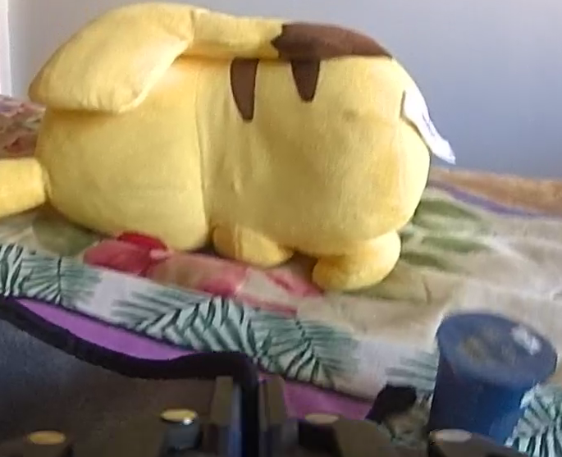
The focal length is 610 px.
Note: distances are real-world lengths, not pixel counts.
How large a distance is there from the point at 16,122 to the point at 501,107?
106.1 centimetres

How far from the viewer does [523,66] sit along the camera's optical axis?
4.282 ft

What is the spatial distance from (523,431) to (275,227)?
267 millimetres

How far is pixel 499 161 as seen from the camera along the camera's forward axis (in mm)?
1408

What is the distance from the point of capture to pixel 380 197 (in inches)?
18.96

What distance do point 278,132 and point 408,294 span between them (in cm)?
17.4

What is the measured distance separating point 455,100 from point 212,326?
115.3cm

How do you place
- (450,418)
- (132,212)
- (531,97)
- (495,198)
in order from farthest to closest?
(531,97)
(495,198)
(132,212)
(450,418)

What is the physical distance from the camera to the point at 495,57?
131.9 cm

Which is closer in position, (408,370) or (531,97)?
(408,370)

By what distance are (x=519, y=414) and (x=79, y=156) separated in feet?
1.35

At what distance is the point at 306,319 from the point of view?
42.2cm

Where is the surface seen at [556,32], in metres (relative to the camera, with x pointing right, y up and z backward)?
(0.637, 0.453, -1.249)

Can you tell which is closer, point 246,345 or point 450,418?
point 450,418

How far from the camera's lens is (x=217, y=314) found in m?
0.42

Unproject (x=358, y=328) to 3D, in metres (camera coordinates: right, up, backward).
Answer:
(0.058, -0.074, -0.447)

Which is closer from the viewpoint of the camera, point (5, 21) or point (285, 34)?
point (285, 34)

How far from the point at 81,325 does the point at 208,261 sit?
156 mm

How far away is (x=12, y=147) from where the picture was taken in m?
0.75

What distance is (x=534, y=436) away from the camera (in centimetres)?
32.5

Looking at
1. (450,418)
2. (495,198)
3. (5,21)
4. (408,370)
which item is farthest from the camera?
(5,21)

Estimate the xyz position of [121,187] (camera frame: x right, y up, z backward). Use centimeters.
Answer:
(-13.8, 3.6, -51.4)

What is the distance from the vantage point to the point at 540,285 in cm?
53.2
